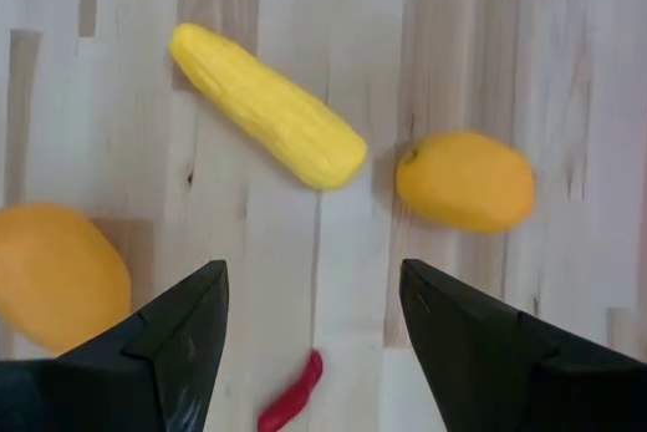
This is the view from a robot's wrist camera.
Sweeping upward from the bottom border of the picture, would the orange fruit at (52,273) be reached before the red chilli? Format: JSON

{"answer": "no"}

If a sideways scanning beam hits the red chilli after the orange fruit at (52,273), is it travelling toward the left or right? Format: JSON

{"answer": "right"}

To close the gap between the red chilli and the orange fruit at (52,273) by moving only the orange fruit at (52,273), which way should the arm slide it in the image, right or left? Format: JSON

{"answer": "right"}

